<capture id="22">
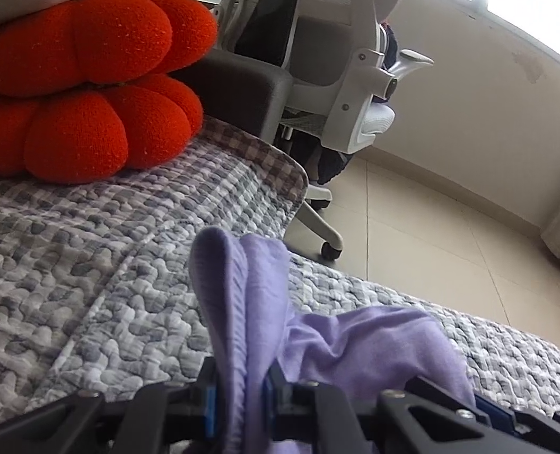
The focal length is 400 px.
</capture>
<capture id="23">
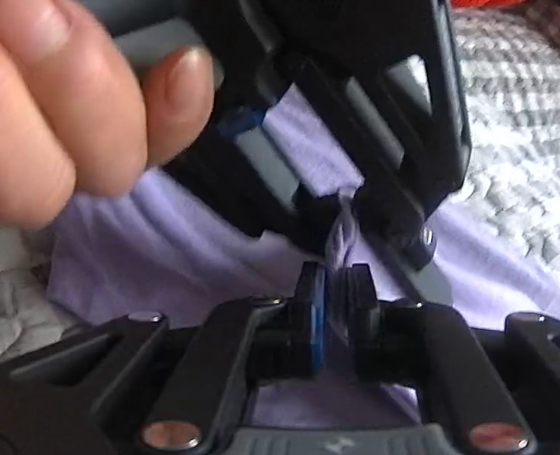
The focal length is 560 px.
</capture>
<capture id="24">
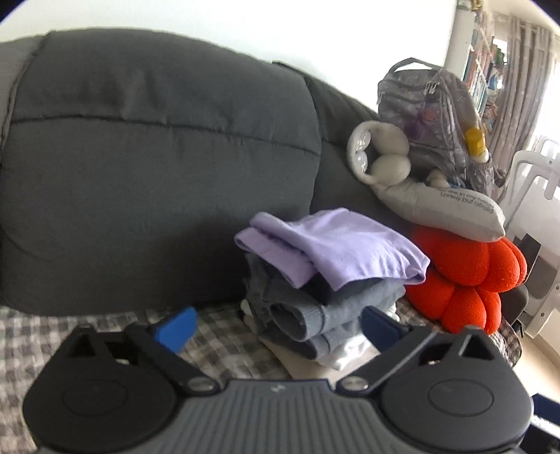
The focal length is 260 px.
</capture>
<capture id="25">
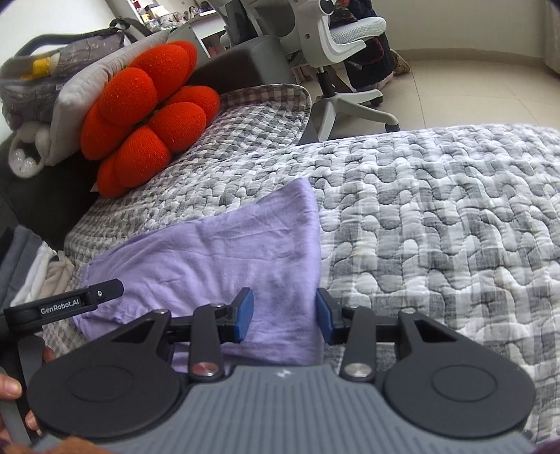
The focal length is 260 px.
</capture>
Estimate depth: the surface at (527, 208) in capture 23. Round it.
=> That's 11 inches.
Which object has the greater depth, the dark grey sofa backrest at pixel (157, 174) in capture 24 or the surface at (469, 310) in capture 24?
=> The surface at (469, 310) in capture 24 sits farther back.
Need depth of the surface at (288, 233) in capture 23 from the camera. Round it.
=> It's about 7 inches away.
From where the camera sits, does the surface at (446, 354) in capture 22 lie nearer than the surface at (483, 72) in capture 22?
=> Yes
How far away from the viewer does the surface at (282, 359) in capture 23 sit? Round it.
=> It's roughly 4 inches from the lens.
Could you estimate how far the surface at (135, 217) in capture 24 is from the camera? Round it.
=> That's 12 inches.
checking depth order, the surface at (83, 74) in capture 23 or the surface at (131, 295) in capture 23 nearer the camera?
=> The surface at (83, 74) in capture 23 is the nearer one.
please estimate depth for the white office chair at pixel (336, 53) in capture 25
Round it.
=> I'd estimate 25 inches.
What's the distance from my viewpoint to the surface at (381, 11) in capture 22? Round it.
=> Looks like 30 inches.
